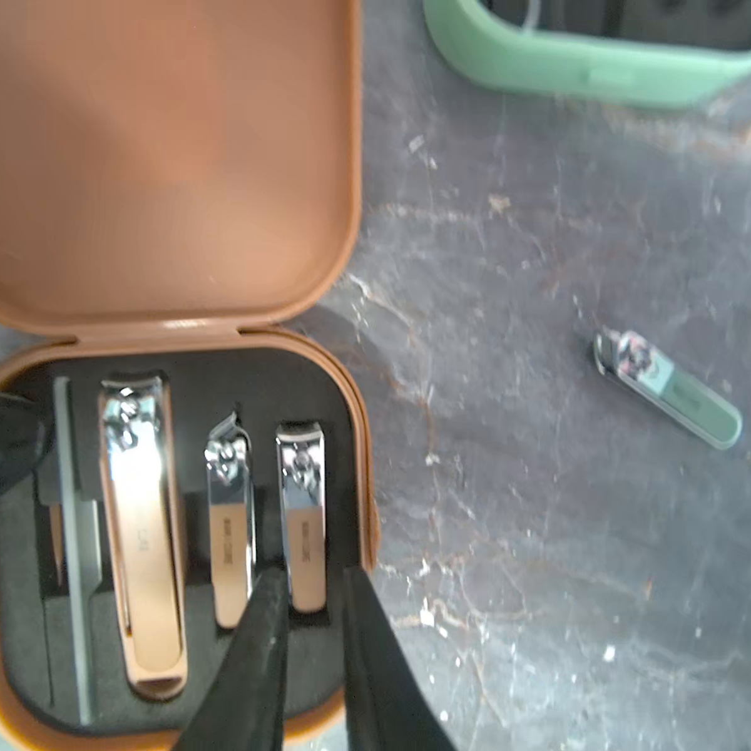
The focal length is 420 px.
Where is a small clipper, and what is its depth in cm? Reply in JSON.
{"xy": [629, 358], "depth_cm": 13.1}
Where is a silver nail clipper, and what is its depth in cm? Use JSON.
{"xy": [228, 444], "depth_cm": 12.5}
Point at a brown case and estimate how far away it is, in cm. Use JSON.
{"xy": [124, 149], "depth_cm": 11.9}
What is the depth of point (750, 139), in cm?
14.4
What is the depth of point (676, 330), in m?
0.141
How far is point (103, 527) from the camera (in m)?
0.123
